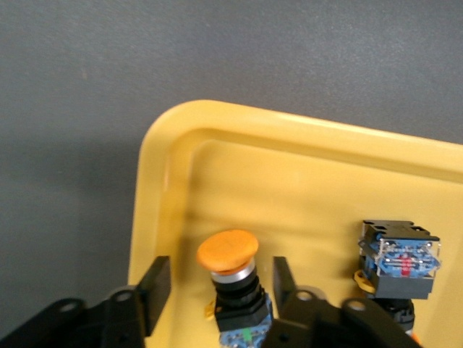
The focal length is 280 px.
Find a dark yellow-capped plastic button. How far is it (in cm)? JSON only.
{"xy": [227, 251], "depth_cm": 16.8}
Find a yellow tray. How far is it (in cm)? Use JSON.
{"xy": [298, 180], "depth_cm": 18.3}
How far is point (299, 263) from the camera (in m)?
0.196
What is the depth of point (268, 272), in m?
0.198
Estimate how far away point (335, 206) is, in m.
0.185
